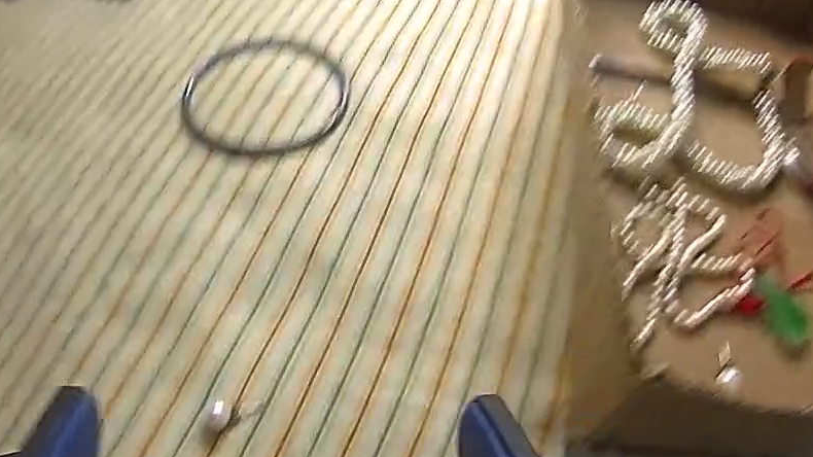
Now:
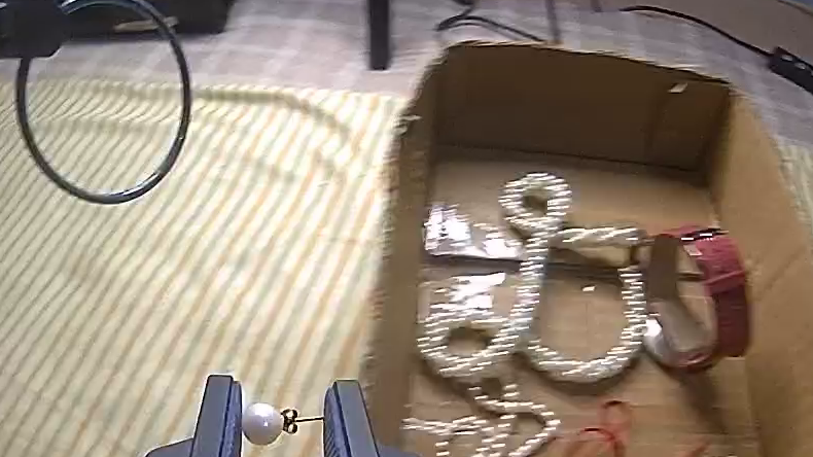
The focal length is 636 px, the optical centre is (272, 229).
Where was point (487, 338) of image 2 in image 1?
[648, 139]
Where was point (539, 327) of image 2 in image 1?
[694, 135]
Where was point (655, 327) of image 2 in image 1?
[792, 149]
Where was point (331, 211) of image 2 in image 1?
[474, 17]
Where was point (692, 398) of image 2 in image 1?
out of view
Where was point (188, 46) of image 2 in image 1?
out of view
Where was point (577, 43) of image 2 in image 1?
out of view
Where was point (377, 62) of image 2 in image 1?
out of view
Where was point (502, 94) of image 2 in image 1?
out of view
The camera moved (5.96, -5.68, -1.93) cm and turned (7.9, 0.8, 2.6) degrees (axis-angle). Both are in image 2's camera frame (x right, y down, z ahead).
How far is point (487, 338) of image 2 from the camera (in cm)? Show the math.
In image 1: (648, 139)
Lens distortion: too large to triangulate
Depth: about 24.9 cm
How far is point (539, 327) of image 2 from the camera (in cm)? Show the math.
In image 1: (694, 135)
Lens distortion: too large to triangulate
Depth: about 24.8 cm
